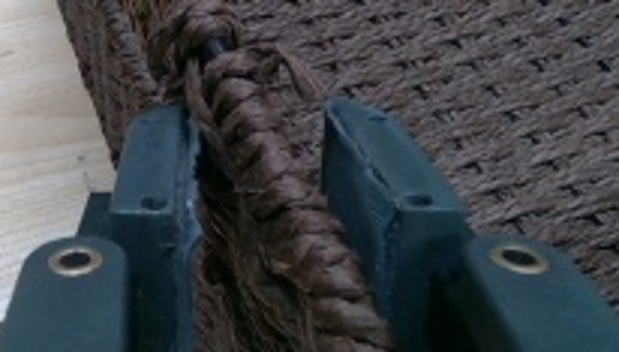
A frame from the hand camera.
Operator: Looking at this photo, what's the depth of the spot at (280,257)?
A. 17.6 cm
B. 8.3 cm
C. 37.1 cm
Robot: B.
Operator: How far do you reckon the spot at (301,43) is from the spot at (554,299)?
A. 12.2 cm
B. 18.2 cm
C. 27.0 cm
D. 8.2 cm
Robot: B.
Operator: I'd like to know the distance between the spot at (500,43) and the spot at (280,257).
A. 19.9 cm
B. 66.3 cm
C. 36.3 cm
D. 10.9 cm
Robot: A.
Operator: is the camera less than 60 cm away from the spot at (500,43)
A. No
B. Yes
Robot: B.
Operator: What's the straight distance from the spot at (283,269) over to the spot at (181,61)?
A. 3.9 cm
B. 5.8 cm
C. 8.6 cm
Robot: A.
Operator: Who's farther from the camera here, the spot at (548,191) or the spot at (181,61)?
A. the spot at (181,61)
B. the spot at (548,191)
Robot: B.
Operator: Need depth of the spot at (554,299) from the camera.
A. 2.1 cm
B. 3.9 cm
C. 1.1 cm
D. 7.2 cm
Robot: D.
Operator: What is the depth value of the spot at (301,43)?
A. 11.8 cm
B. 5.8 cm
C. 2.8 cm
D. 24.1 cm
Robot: D.
